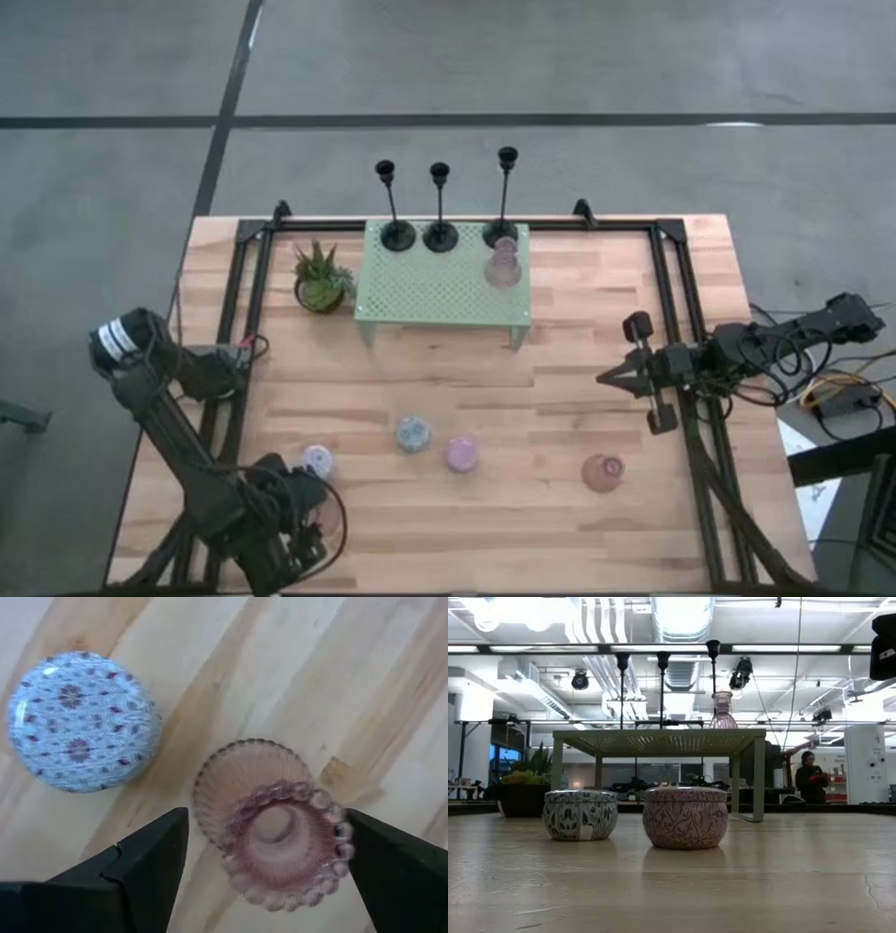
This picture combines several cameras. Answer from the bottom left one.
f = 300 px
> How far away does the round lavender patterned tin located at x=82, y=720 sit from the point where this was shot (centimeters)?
12.7
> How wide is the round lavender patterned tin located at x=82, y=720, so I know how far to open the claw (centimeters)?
6.3
